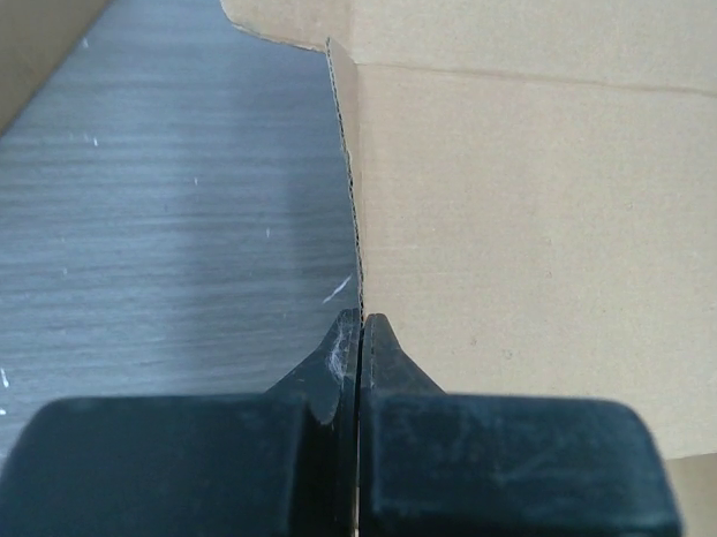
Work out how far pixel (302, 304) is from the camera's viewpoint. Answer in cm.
Looks like 27.4 cm.

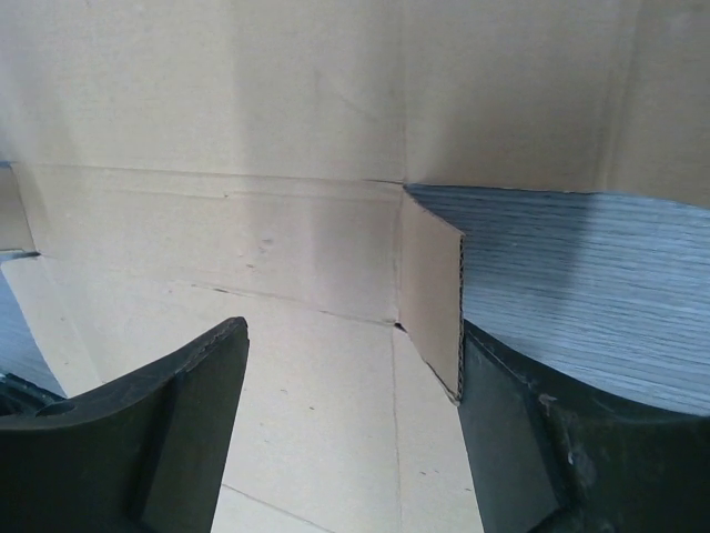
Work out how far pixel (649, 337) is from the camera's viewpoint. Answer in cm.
Looks like 14.5 cm.

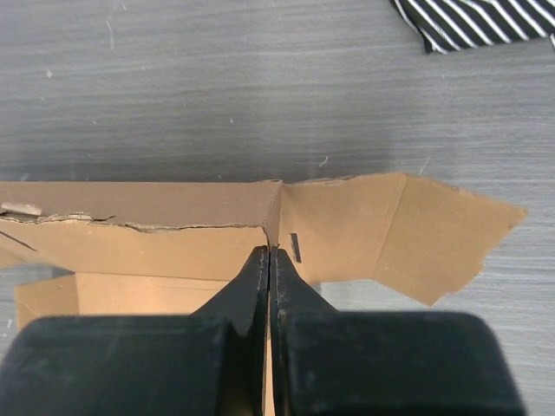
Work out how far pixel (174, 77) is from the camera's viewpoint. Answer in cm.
Looks like 35.0 cm.

